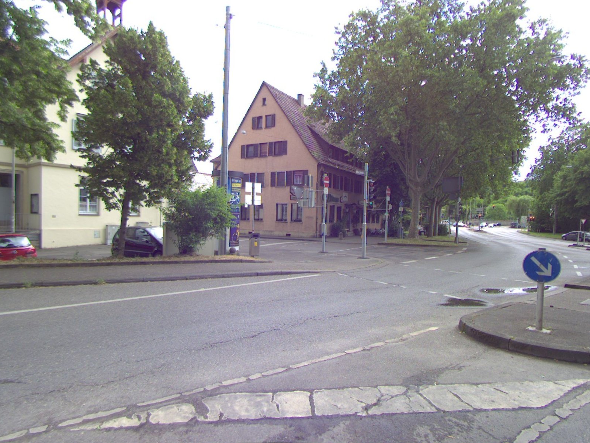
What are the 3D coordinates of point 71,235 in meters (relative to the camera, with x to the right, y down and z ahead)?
(-13.27, 0.80, 20.92)

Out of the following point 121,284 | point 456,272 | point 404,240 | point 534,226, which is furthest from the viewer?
point 534,226

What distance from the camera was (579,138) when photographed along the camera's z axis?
73797 millimetres

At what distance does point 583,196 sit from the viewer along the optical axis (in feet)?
194

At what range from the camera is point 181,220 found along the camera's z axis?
463 inches

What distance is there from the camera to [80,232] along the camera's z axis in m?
21.3

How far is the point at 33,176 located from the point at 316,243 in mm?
17335

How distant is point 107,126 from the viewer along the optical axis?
32.6ft

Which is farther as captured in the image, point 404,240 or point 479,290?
point 404,240

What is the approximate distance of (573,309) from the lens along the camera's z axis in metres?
6.10

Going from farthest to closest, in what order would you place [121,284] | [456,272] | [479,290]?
[456,272]
[479,290]
[121,284]

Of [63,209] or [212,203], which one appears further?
[63,209]

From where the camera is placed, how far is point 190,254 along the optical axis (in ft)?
37.7

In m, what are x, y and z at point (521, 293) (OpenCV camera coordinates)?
(5.07, 1.56, 8.41)

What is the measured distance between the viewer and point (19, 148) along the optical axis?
1401cm

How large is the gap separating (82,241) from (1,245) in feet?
33.3

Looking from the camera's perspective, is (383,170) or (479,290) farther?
(383,170)

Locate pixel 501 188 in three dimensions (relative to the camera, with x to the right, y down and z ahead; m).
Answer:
(29.45, -4.47, 53.53)

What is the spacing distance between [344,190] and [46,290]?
3334 centimetres

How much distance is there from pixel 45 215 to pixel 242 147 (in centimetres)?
2020

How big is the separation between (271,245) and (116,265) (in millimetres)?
13198

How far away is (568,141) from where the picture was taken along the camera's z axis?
246 ft

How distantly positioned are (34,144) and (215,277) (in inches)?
372
